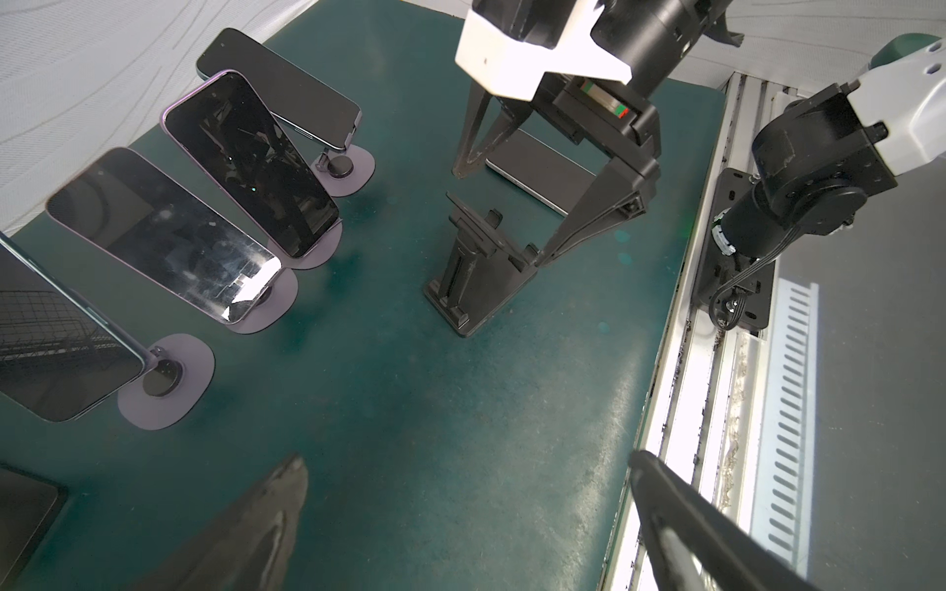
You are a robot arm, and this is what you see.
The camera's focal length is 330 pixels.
Which side should I shove the phone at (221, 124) from, right or left, so it slides out of the frame across the closer side edge?
(A) left (B) right
(B)
Which way, left or right, is the wrong direction to pan the camera to centre the phone?
(A) left (B) right
(B)
